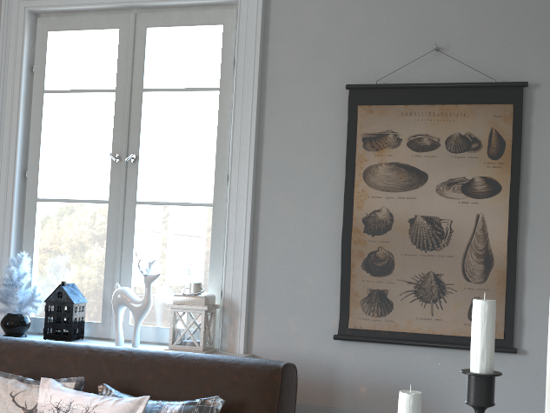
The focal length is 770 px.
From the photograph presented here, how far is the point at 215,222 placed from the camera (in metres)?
3.70

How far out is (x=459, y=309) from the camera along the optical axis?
320cm

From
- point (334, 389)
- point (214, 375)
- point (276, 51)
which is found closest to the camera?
point (214, 375)

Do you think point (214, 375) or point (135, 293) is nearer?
point (214, 375)

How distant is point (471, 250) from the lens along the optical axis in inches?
126

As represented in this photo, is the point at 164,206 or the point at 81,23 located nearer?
the point at 164,206

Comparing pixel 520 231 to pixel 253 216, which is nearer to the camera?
pixel 520 231

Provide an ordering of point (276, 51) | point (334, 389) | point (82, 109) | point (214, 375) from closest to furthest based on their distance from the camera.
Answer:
point (214, 375) < point (334, 389) < point (276, 51) < point (82, 109)

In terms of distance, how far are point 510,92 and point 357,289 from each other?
42.0 inches

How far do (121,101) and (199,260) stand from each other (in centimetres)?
90

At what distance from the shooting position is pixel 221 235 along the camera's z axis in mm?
3684

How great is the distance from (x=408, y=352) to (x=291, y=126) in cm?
115

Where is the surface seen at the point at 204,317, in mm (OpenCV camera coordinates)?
(-311, 495, 3451)

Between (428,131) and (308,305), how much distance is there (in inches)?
37.1

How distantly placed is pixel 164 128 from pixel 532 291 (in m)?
1.91

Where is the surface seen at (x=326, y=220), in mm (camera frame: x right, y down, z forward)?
(232, 63, 3469)

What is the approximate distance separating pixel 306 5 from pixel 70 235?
5.36 feet

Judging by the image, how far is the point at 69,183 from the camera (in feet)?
13.1

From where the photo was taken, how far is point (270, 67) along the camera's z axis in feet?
11.9

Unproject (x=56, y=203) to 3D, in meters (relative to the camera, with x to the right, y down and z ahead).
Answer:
(-1.10, -0.02, 4.02)

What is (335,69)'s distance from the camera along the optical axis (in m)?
3.51

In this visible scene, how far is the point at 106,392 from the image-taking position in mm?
2935

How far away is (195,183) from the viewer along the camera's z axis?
376 cm
